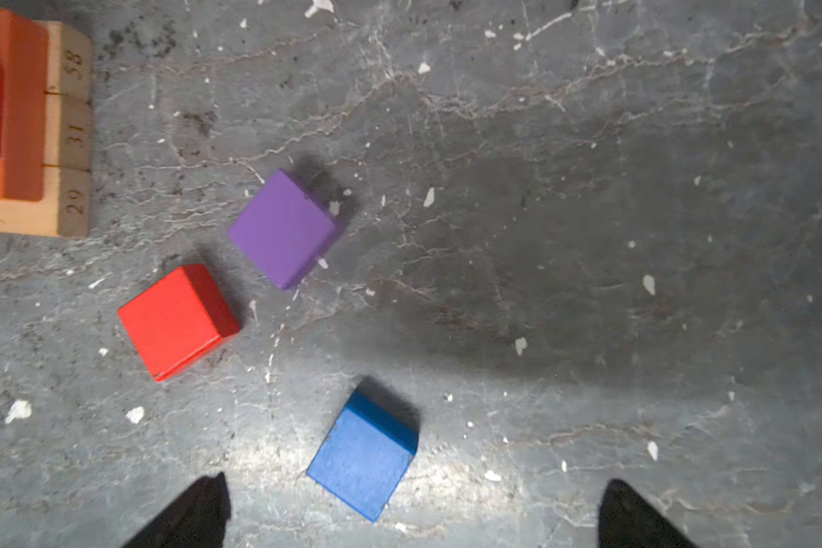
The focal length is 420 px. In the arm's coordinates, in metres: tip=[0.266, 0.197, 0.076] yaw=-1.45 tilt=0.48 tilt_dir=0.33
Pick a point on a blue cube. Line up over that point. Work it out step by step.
Blue cube: at (364, 456)
Where the gripper would land: (426, 397)
Gap right in the image ≈ -0.020 m
Gap up in the image ≈ -0.015 m
Image right, in the arm's axes = (cos(yaw), sin(yaw)) = (cos(-1.45), sin(-1.45)) = (0.121, -0.993)
Image up, in the arm's axes = (-sin(yaw), cos(yaw)) = (0.993, 0.121)
Move = gap right × image right + gap up × image up = -0.020 × (0.121, -0.993) + (-0.015) × (0.993, 0.121) = (-0.017, 0.018) m
New position = tip + move = (0.266, 0.197) + (-0.017, 0.018) = (0.249, 0.215) m
Length of the move = √((-0.017)² + 0.018²) = 0.025 m
Lined up before moving (within 0.02 m)? 0.025 ≥ 0.02, so no
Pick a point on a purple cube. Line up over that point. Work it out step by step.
Purple cube: at (284, 228)
Where the gripper would land: (426, 397)
Gap right in the image ≈ -0.048 m
Gap up in the image ≈ 0.060 m
Image right, in the arm's axes = (cos(yaw), sin(yaw)) = (cos(-1.45), sin(-1.45)) = (0.121, -0.993)
Image up, in the arm's axes = (-sin(yaw), cos(yaw)) = (0.993, 0.121)
Move = gap right × image right + gap up × image up = -0.048 × (0.121, -0.993) + 0.060 × (0.993, 0.121) = (0.054, 0.055) m
New position = tip + move = (0.266, 0.197) + (0.054, 0.055) = (0.320, 0.252) m
Length of the move = √(0.054² + 0.055²) = 0.077 m
Lined up before moving (within 0.02 m)? 0.077 ≥ 0.02, so no
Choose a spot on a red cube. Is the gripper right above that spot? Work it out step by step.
Red cube: at (180, 323)
Where the gripper would land: (426, 397)
Gap right in the image ≈ -0.087 m
Gap up in the image ≈ 0.029 m
Image right, in the arm's axes = (cos(yaw), sin(yaw)) = (cos(-1.45), sin(-1.45)) = (0.121, -0.993)
Image up, in the arm's axes = (-sin(yaw), cos(yaw)) = (0.993, 0.121)
Move = gap right × image right + gap up × image up = -0.087 × (0.121, -0.993) + 0.029 × (0.993, 0.121) = (0.018, 0.090) m
New position = tip + move = (0.266, 0.197) + (0.018, 0.090) = (0.284, 0.287) m
Length of the move = √(0.018² + 0.090²) = 0.092 m
Lined up (within 0.02 m)? 0.092 ≥ 0.02, so no
